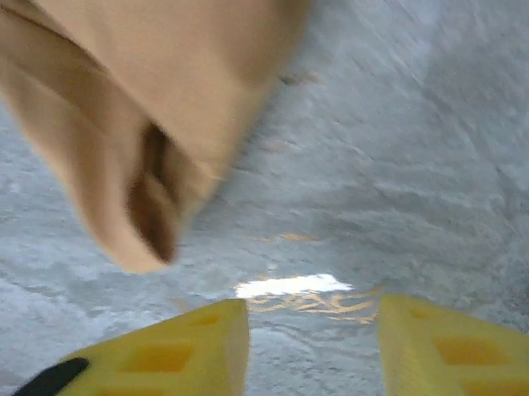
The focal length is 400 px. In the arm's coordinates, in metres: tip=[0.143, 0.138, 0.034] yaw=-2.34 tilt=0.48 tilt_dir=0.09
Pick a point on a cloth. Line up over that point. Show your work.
Cloth: pixel (141, 42)
Where the gripper would land: (344, 276)
Error right in the picture ≈ -0.043 m
Error up in the picture ≈ 0.066 m
Picture right, in the arm's axes = (cos(yaw), sin(yaw)) = (cos(-2.34), sin(-2.34)) = (-0.696, -0.718)
Picture up, in the arm's axes = (-sin(yaw), cos(yaw)) = (0.718, -0.696)
Move = error right * picture right + error up * picture up = -0.043 * (-0.696, -0.718) + 0.066 * (0.718, -0.696) = (0.077, -0.015) m
Target = tip + move = (0.143, 0.138) + (0.077, -0.015) = (0.220, 0.123) m
Length of the move = sqrt(0.077^2 + (-0.015)^2) = 0.078 m
Lined up already (within 0.02 m)? 0.078 >= 0.02, so no
